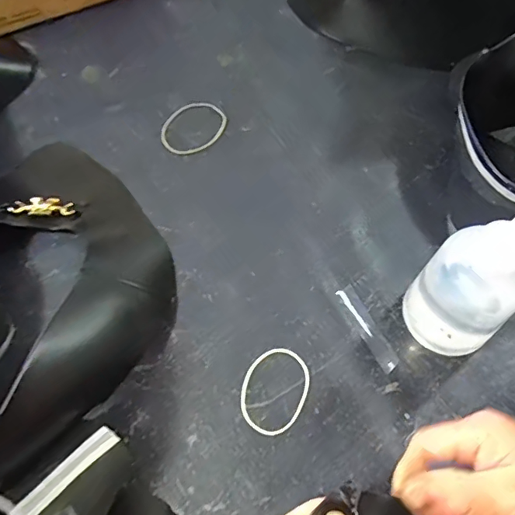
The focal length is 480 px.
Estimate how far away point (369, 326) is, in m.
0.356
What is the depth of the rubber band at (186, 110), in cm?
44.0
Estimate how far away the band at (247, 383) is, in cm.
34.1
